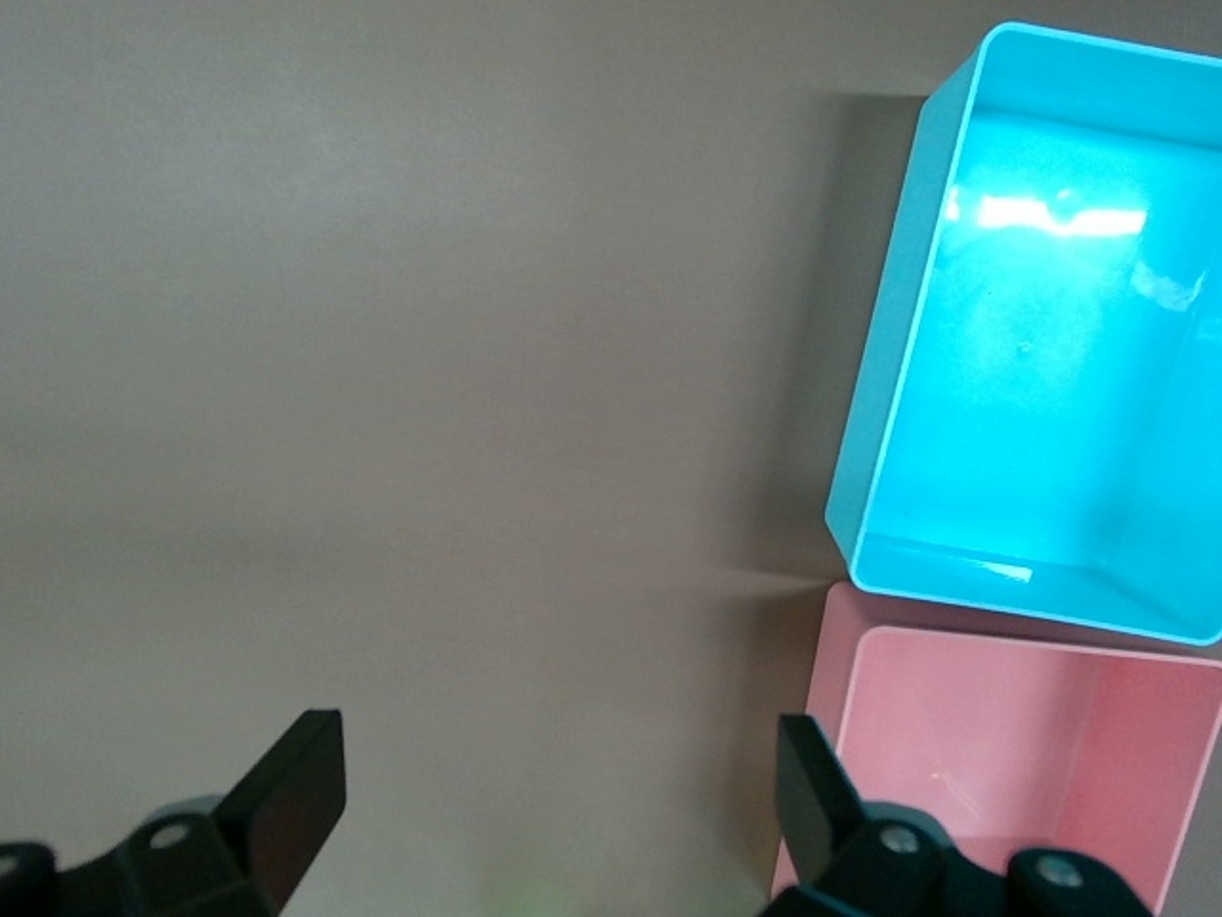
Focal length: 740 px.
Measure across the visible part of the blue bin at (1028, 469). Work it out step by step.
Physical size ≈ 32.5 cm
Opposite edges: (1017, 611), (1110, 40)
Size in the image = sqrt((1110 - 1017)^2 + (611 - 40)^2) = 579 px
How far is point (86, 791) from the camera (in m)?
0.604
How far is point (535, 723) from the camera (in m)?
0.587
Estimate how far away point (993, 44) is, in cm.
39.9
